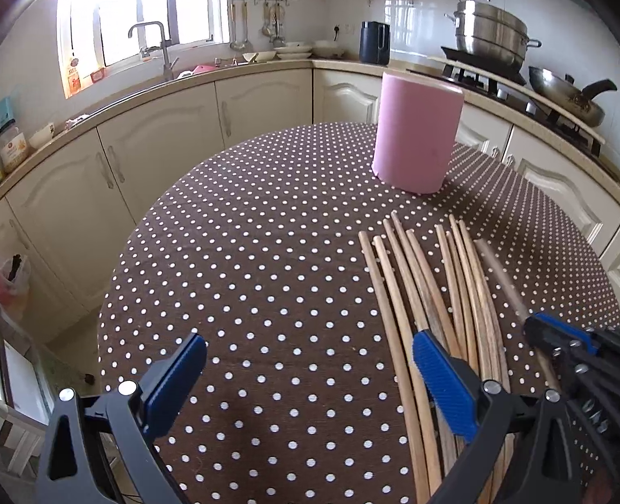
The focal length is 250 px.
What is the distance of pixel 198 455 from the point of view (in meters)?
0.08

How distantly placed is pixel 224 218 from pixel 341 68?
2.952 ft

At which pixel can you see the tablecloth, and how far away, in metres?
[266, 242], 0.182 metres

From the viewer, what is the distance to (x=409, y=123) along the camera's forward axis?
0.621 feet

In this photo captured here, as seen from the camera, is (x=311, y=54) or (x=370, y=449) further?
(x=311, y=54)

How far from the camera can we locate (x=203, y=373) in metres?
0.11

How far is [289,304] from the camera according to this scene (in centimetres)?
14.6

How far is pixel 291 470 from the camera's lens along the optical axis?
0.266 ft

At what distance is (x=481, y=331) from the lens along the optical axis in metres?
0.12

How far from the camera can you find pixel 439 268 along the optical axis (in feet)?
0.54

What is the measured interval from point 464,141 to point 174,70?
1345 mm

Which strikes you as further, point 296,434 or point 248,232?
point 248,232

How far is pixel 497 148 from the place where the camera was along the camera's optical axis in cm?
50.7

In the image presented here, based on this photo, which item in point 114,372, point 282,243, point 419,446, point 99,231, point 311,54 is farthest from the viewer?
point 311,54

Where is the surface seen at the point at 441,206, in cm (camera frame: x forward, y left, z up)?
(21.9, -12.7, 4.5)

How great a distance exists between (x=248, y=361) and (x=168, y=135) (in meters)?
0.86

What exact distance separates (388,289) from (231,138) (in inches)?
36.07

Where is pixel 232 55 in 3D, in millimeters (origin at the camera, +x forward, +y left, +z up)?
(1048, 430, 1111)
